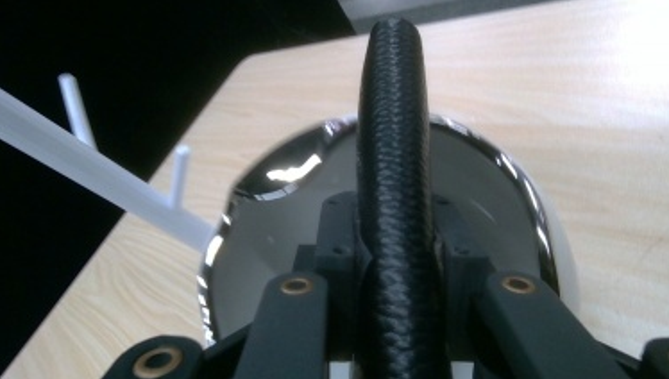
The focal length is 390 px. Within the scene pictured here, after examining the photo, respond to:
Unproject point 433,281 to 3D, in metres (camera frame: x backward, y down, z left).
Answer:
(-0.079, 0.019, -0.021)

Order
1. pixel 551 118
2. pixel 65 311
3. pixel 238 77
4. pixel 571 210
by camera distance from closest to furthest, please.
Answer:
pixel 571 210 → pixel 551 118 → pixel 65 311 → pixel 238 77

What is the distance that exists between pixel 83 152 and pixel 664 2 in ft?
1.176

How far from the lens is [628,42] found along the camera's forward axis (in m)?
0.238

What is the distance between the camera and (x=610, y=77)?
23.0 cm

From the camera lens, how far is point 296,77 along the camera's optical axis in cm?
45.5

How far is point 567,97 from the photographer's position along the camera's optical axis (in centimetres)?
23.8

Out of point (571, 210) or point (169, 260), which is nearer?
point (571, 210)

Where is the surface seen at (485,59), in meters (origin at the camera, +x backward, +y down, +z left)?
(-0.298, -0.101, -0.118)

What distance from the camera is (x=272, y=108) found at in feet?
1.450

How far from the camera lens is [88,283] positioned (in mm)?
443

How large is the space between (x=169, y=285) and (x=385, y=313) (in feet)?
1.077

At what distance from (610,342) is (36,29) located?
0.927 m

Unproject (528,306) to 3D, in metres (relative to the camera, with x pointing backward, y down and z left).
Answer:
(-0.063, 0.019, -0.032)

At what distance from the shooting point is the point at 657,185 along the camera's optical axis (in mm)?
182

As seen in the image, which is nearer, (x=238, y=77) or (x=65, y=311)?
(x=65, y=311)

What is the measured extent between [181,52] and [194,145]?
553 millimetres

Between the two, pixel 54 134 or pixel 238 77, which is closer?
pixel 54 134

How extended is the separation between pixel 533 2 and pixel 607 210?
1762mm

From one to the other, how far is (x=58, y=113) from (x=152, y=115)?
18.1cm

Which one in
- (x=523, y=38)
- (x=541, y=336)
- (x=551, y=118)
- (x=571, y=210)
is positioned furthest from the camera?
(x=523, y=38)

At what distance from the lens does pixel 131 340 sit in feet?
1.112

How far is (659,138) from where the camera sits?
0.635 feet
